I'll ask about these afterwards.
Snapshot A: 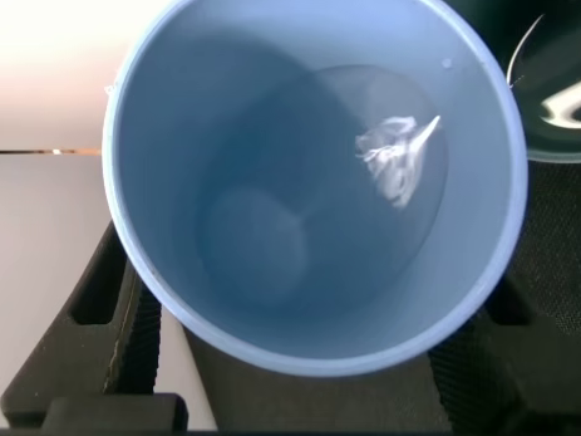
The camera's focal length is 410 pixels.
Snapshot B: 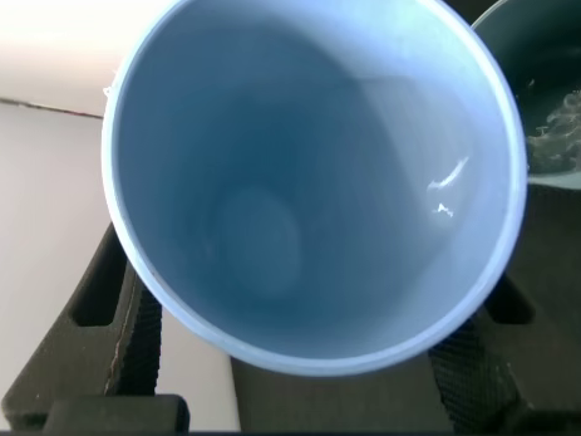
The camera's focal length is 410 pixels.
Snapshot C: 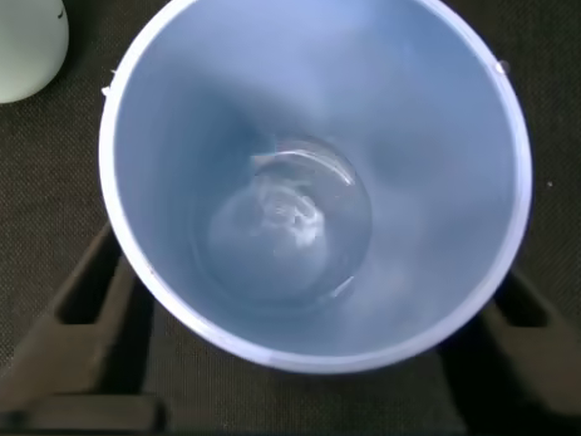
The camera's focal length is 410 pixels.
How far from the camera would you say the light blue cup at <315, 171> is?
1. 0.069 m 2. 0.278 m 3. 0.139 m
3. 0.139 m
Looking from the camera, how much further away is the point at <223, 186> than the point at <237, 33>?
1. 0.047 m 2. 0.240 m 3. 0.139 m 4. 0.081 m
1. 0.047 m
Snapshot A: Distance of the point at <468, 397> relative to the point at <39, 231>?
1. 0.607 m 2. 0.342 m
2. 0.342 m
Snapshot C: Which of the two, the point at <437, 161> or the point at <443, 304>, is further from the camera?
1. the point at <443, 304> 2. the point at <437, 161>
2. the point at <437, 161>
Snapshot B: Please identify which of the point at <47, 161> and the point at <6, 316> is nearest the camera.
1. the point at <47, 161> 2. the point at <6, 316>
2. the point at <6, 316>
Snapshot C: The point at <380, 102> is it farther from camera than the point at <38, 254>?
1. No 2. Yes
1. No
